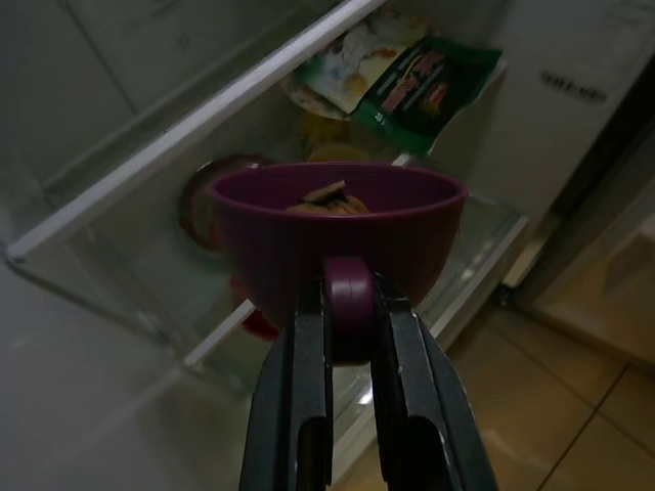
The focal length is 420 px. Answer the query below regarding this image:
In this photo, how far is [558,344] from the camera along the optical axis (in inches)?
32.25

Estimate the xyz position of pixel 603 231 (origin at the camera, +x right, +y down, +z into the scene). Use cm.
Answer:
(35.4, -1.4, 54.1)

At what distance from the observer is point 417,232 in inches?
4.80

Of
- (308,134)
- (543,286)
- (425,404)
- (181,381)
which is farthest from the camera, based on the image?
(543,286)

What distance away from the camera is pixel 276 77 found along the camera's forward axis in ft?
0.688

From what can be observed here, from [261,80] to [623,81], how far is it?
0.364 meters

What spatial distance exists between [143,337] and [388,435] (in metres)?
0.255

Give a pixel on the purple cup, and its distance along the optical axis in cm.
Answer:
(338,240), 11.5 cm

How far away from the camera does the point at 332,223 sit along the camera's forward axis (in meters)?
0.113

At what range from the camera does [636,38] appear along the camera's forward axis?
14.03 inches

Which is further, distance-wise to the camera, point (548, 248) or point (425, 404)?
point (548, 248)

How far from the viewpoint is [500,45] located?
0.441 meters

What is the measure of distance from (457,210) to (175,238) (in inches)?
19.94

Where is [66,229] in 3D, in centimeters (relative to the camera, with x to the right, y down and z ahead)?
(-12.0, -0.6, 18.3)

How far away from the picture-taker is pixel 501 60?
0.419 meters

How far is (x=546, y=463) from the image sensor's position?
744mm

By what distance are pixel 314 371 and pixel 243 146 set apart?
1.784 feet
